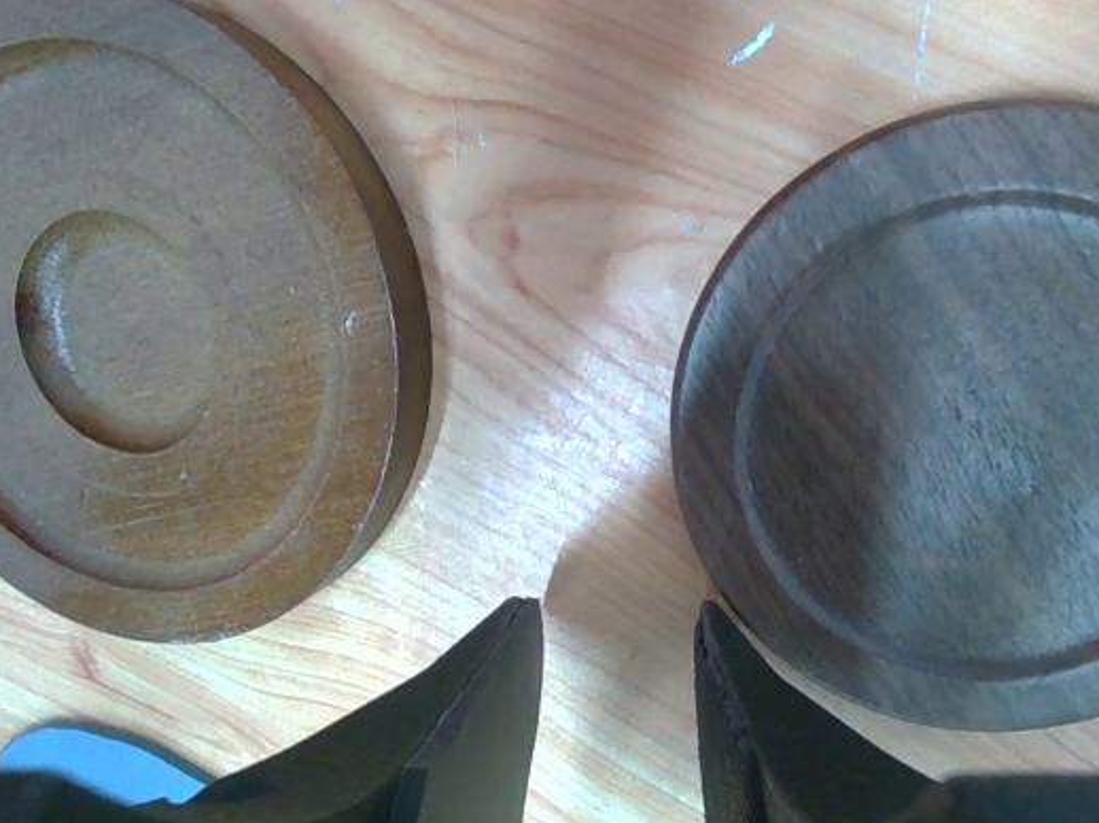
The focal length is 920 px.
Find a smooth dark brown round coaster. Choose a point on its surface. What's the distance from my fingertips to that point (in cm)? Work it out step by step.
Where the fingertips would meet: pixel (610, 622), depth ~ 14.9 cm
Smooth dark brown round coaster: pixel (1015, 384), depth ~ 12.6 cm
Ahead = object depth - fingertip depth = 12.6 - 14.9 = -2.3 cm
Right of the fingertips ~ 5.7 cm
Down from the fingertips ~ -3.6 cm
Total distance = sqrt(ahead**2 + right**2 + down**2) = sqrt((-2.3)**2 + 5.7**2 + (-3.6)**2) = 7.1 cm
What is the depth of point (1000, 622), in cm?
13.5
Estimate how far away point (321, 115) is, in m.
0.136
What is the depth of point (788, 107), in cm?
12.7
